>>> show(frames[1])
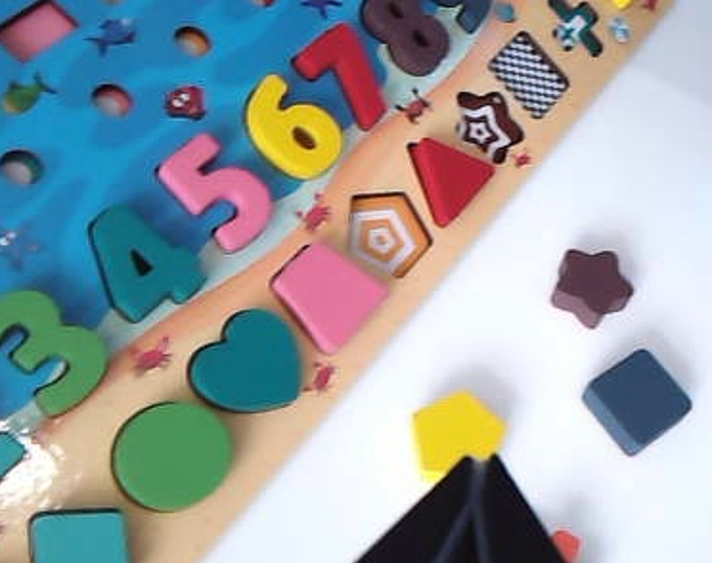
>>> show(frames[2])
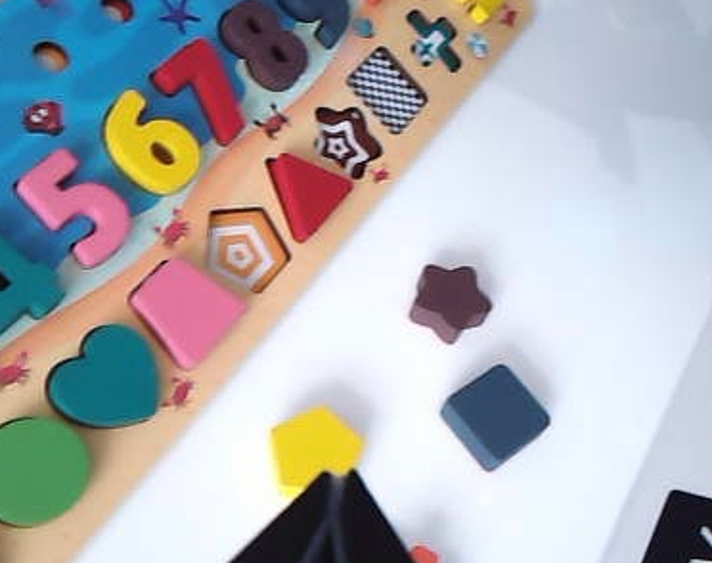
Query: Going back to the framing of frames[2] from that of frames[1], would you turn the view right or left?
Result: right
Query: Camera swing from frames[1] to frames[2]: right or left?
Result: right
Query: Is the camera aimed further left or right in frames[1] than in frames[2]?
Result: left
